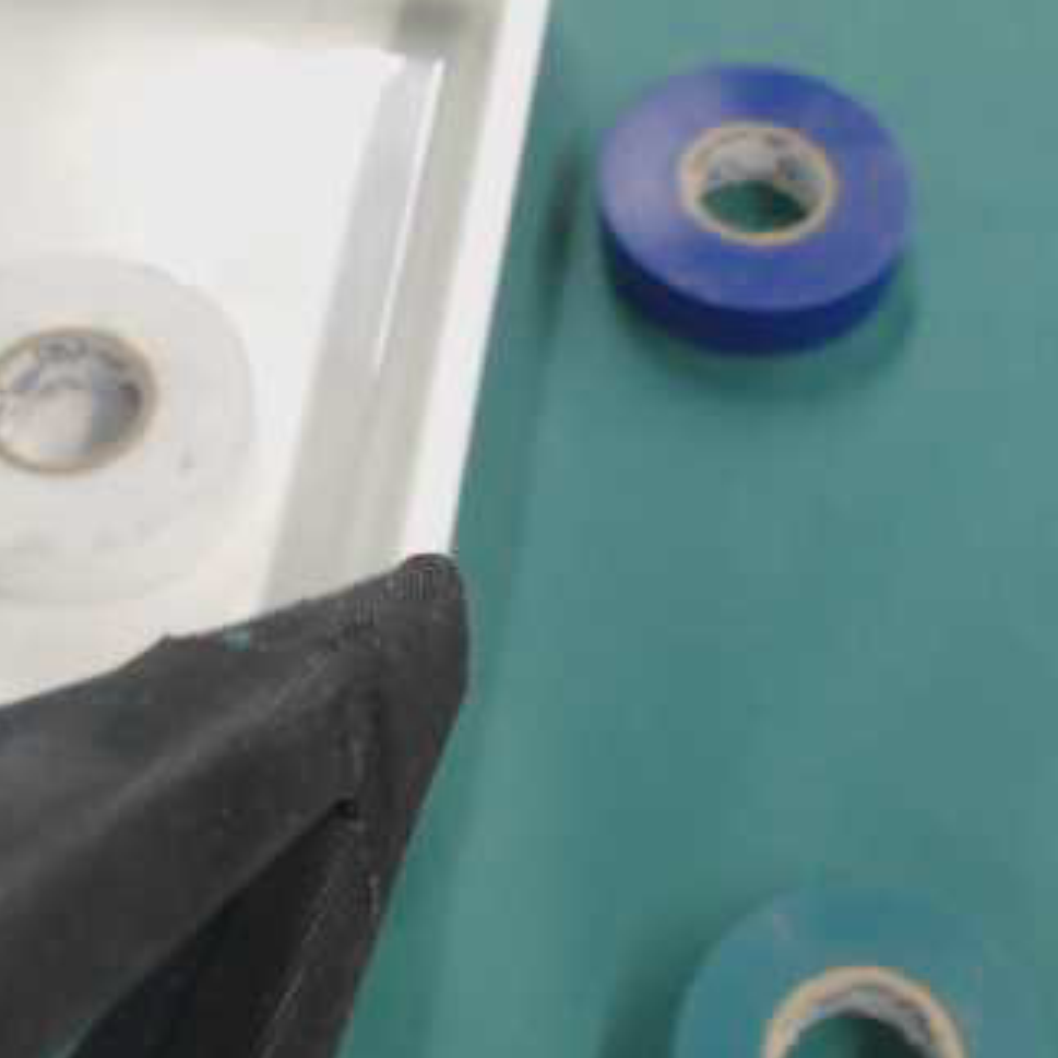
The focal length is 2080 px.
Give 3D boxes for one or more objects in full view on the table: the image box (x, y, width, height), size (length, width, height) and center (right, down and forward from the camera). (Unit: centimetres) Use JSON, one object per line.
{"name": "blue tape roll", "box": [599, 66, 312, 288], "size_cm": [7.5, 7.1, 1.9], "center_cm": [5.3, -7.4, 49.3]}

